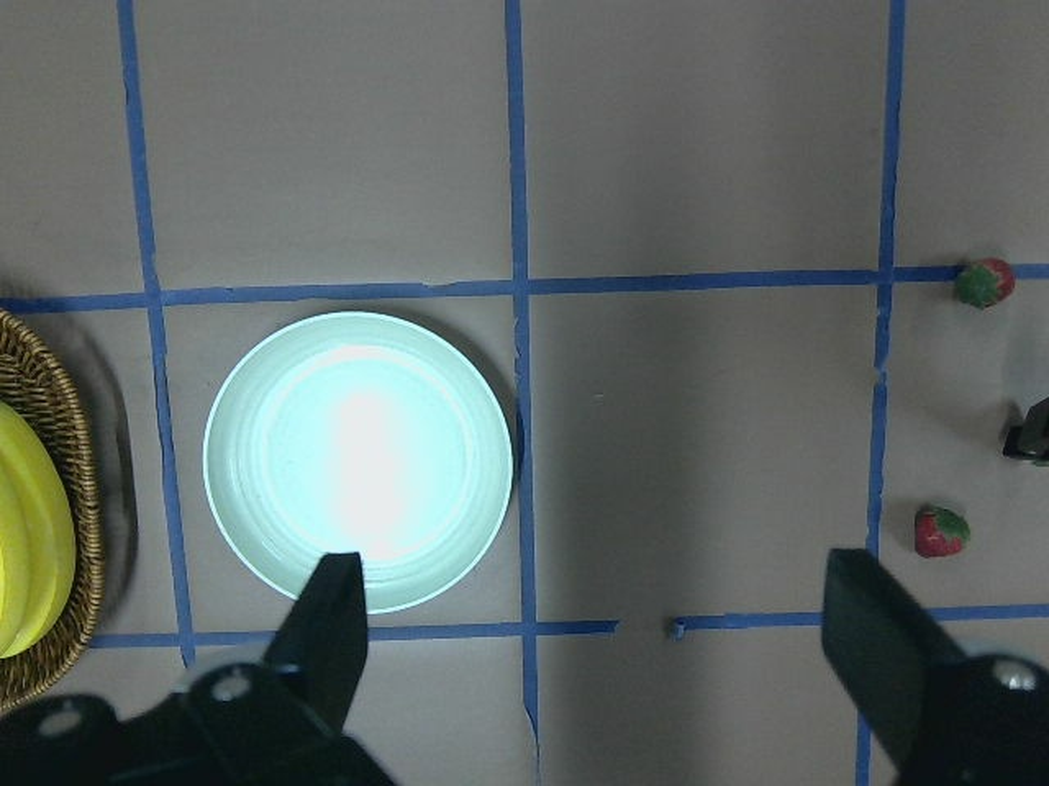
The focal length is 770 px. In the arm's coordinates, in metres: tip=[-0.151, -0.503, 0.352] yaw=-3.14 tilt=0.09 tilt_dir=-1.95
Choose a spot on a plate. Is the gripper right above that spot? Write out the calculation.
Plate: pixel (358, 438)
Going straight down, the gripper lands at: (549, 385)
Gap right in the image ≈ -0.127 m
Gap up in the image ≈ -0.032 m
Image right, in the arm's axes = (cos(yaw), sin(yaw)) = (cos(-3.14), sin(-3.14)) = (-1.000, -0.002)
Image up, in the arm's axes = (-sin(yaw), cos(yaw)) = (0.002, -1.000)
Move = gap right × image right + gap up × image up = -0.127 × (-1.000, -0.002) + (-0.032) × (0.002, -1.000) = (0.127, 0.032) m
Goal = tip + move = (-0.151, -0.503) + (0.127, 0.032) = (-0.024, -0.471) m
Length of the move = √(0.127² + 0.032²) = 0.131 m
Lined up (within 0.02 m)? 0.131 ≥ 0.02, so no
